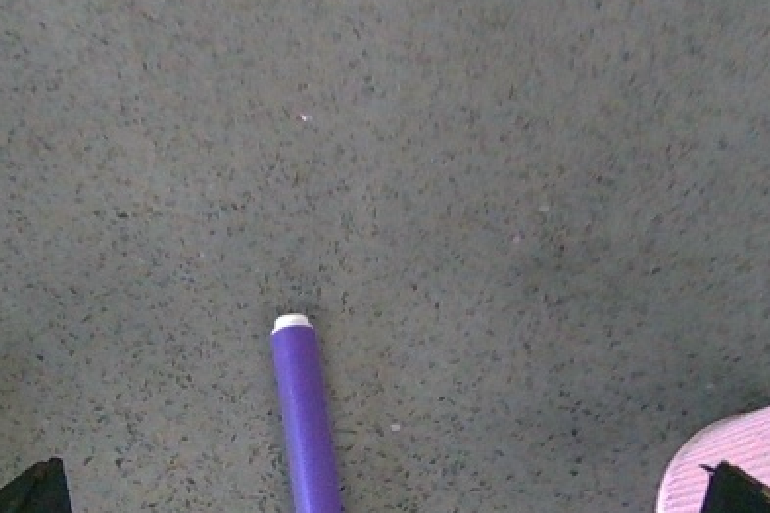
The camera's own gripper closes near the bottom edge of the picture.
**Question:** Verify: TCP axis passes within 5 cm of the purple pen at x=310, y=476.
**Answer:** nope

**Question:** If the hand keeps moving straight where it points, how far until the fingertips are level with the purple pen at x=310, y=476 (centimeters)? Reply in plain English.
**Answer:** In the gripper's forward direction, the gap from the tips to the purple pen at x=310, y=476 measures 12.2 cm.

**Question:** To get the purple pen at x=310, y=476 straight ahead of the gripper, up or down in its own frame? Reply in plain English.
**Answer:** To aim directly at the purple pen at x=310, y=476, the end effector must shift, in its own frame, down.

